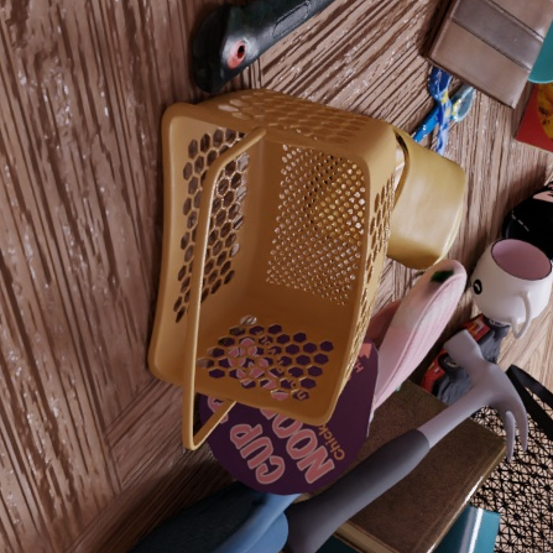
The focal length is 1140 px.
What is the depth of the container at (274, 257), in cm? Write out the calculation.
Edges: (274, 91), (274, 412)
Real size ≈ 18.9 cm
Apparent size = 412 - 91 = 321 px
Depth = focal length * real size / apparent size = 1140 * 18.9 / 321 = 67.1 cm
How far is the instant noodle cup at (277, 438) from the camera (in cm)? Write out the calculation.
Edges: (206, 443), (378, 360)
Real size ≈ 14.0 cm
Apparent size = sqrt((378 - 206)^2 + (443 - 360)^2) = 191 px
Depth = focal length * real size / apparent size = 1140 * 14.0 / 191 = 83.6 cm
